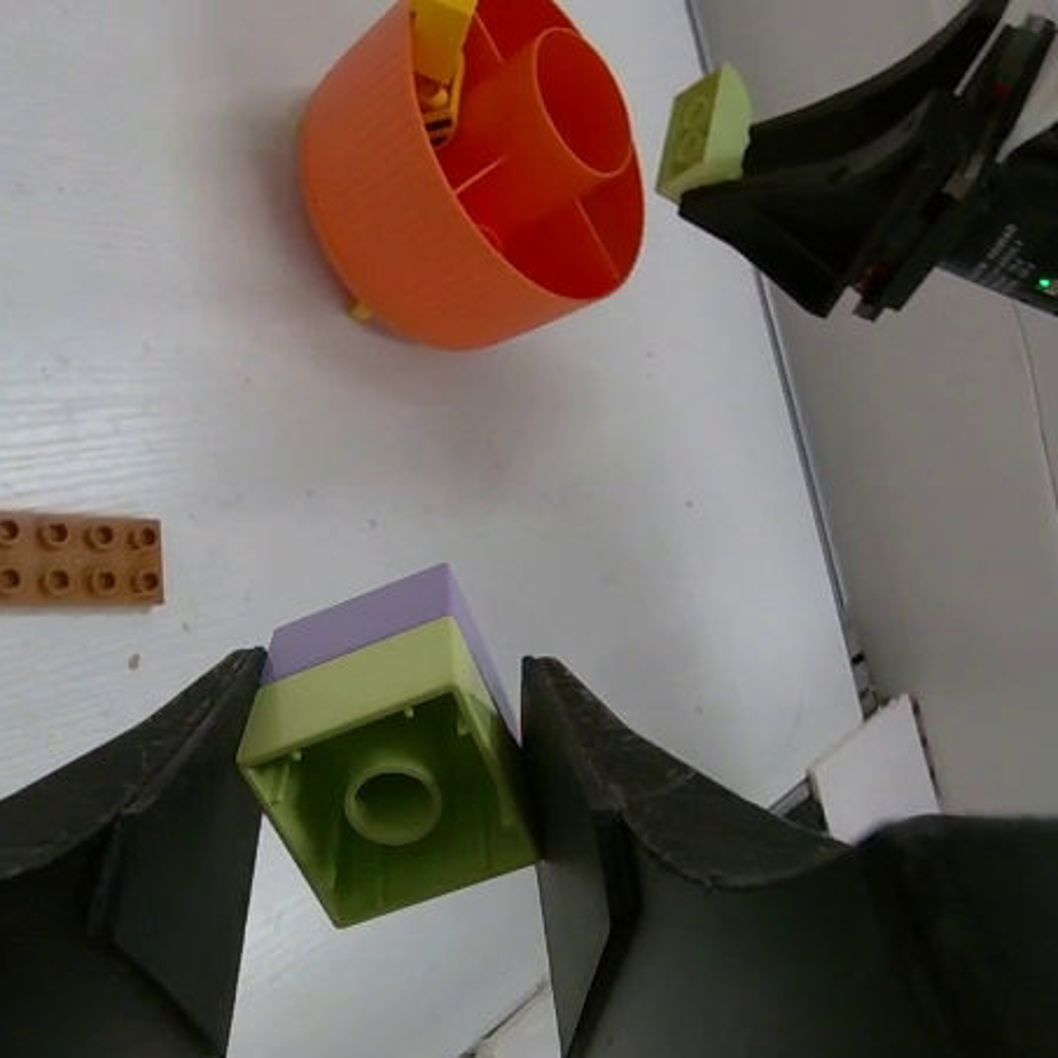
If a detector's box slid from the purple brick at (426, 596) onto the small pale yellow-green plastic brick at (706, 150) by mistake, did it slide right or left?

right

When handing tools across in bottom-to-top image order, which of the purple brick at (426, 596) or the small pale yellow-green plastic brick at (706, 150) passes over first?

the purple brick

Suppose the small pale yellow-green plastic brick at (706, 150) gets packed so it sits right over the purple brick at (426, 596). In the photo, does the small pale yellow-green plastic brick at (706, 150) move right or left?

left

